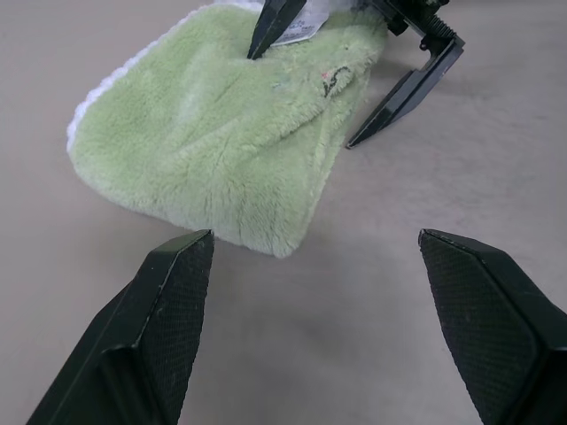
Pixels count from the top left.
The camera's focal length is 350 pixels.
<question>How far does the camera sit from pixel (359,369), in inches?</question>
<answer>5</answer>
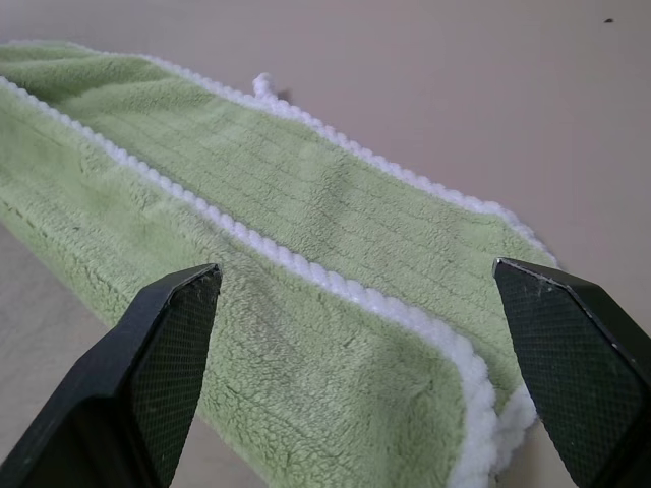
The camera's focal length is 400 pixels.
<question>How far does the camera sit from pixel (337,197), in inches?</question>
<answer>8</answer>
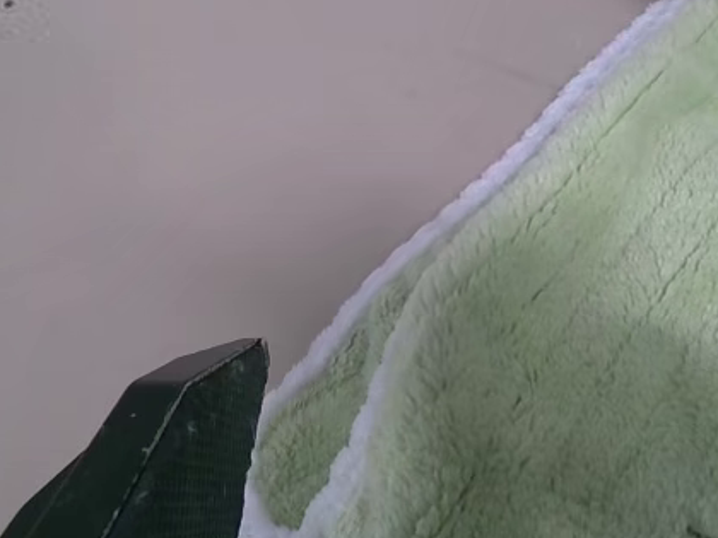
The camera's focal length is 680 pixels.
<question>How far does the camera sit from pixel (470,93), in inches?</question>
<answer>8</answer>
